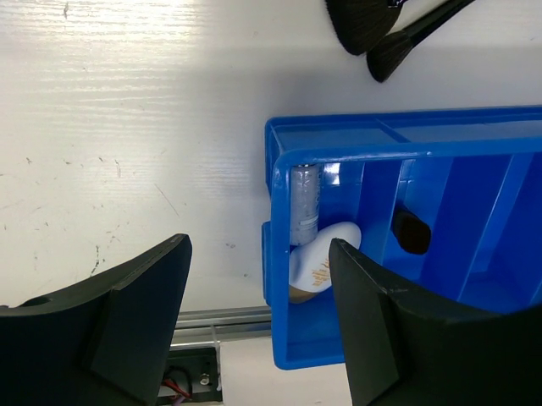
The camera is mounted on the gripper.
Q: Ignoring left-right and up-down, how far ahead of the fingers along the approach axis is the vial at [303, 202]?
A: 8.1 cm
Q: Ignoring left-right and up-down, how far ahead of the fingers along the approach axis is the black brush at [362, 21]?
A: 16.1 cm
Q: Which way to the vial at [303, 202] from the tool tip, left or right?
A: right
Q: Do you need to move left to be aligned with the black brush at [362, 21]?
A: no
